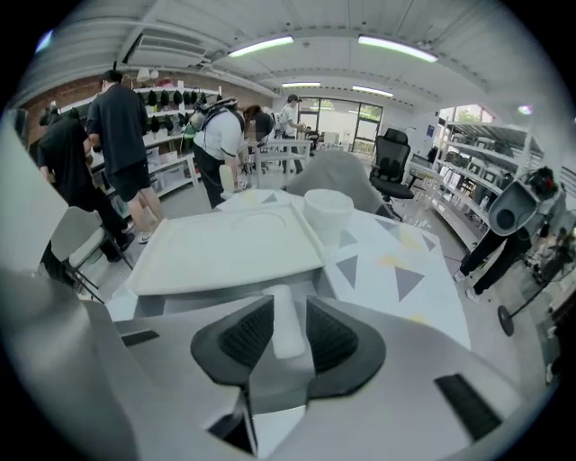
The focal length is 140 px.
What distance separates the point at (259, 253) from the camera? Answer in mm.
Close to 173 millimetres.
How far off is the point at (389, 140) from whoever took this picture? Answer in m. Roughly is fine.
I'd say 1.38 metres.
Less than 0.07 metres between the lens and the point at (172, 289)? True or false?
False.
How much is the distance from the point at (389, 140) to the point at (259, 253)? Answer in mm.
They're about 2188 millimetres apart.
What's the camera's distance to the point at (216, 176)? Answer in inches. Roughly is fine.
About 47 inches.
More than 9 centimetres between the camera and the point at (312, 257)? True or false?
True.
